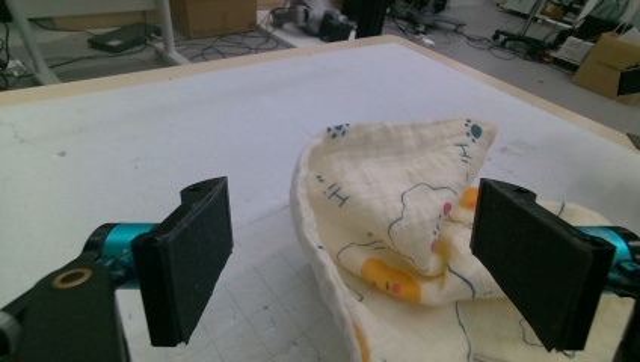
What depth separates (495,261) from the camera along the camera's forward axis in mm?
90

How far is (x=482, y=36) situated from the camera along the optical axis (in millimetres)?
3289

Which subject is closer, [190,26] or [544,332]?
[544,332]

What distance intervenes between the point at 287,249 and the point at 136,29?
2357mm

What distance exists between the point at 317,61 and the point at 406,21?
10.701 ft

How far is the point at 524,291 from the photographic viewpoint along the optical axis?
7.7 centimetres

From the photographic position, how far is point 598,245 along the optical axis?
6.2 centimetres

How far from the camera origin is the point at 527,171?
323mm

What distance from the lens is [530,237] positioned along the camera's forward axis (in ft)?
0.250

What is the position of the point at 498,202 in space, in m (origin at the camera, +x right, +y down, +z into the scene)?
(0.049, 0.006, 0.089)

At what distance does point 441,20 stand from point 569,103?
5.077 feet

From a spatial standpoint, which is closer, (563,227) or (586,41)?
(563,227)

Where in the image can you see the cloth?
(393,196)

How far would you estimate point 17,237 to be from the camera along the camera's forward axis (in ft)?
0.631

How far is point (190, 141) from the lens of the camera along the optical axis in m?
0.286

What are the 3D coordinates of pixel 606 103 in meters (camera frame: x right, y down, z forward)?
(2.078, -0.567, 2.364)

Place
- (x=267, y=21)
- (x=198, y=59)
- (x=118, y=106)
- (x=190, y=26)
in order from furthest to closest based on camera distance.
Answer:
1. (x=267, y=21)
2. (x=190, y=26)
3. (x=198, y=59)
4. (x=118, y=106)

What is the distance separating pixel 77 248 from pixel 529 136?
0.441 metres
